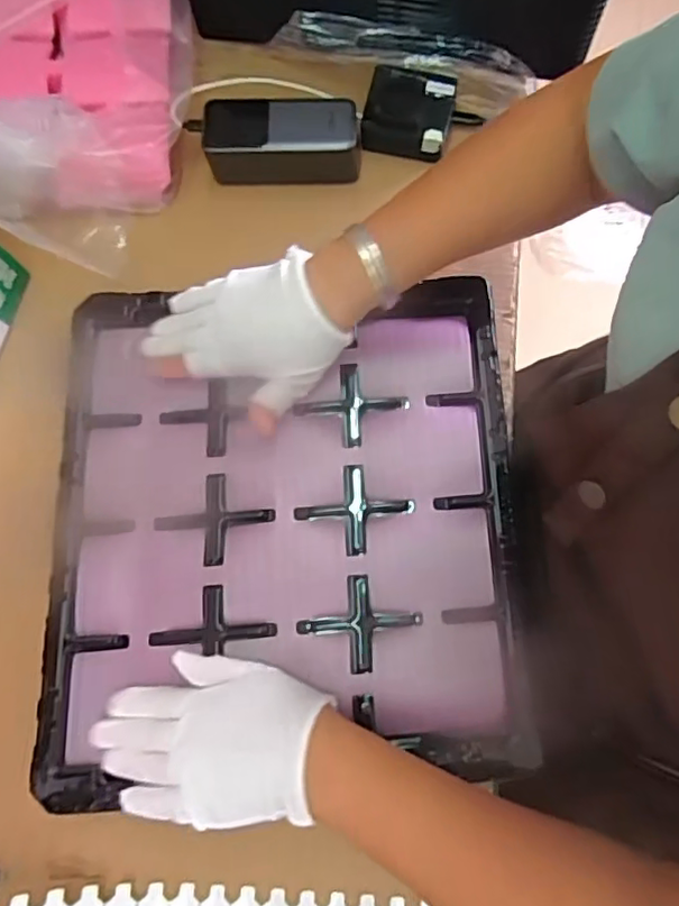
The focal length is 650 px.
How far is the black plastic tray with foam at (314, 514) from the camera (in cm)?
48.5
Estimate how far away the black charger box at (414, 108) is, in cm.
60.2
